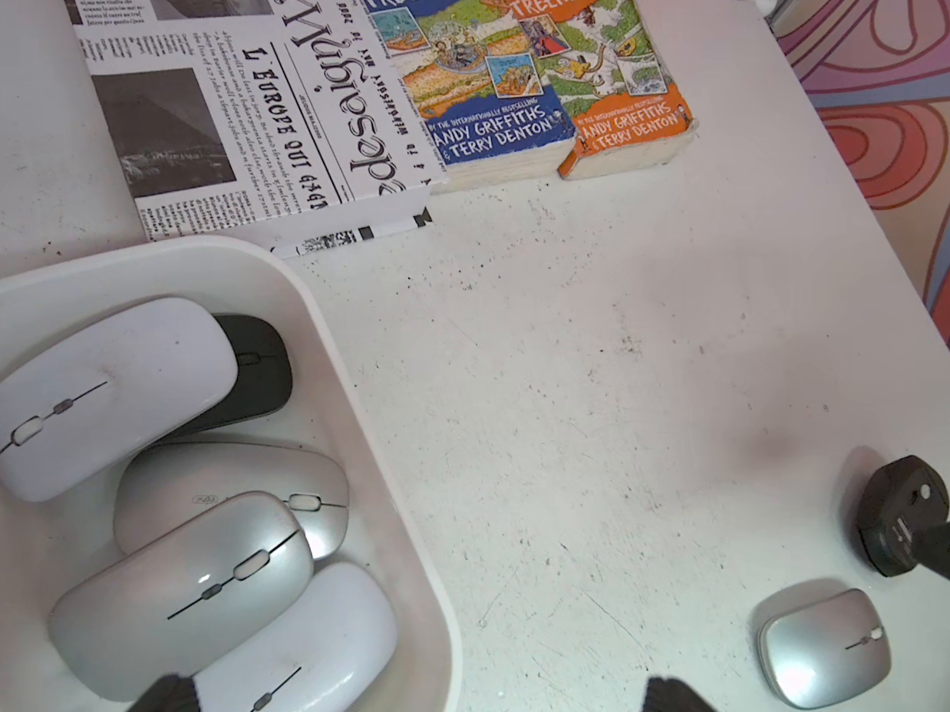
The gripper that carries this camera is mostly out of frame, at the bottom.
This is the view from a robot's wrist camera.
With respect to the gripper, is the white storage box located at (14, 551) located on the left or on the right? Left
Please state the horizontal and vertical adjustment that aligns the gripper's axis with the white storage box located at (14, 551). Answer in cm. Left 19.2 centimetres and down 6.8 centimetres
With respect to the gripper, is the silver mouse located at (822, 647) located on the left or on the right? Right
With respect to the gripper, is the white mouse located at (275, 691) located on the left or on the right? Left
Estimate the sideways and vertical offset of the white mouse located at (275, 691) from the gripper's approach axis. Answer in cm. Left 7.5 centimetres and down 12.4 centimetres
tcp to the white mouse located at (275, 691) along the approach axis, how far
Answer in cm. 9.6 centimetres
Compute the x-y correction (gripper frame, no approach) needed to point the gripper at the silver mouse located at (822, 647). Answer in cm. Right 24.9 centimetres and down 18.8 centimetres
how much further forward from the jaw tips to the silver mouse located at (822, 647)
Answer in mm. 173 millimetres
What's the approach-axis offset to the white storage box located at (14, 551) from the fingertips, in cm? 12.0 centimetres
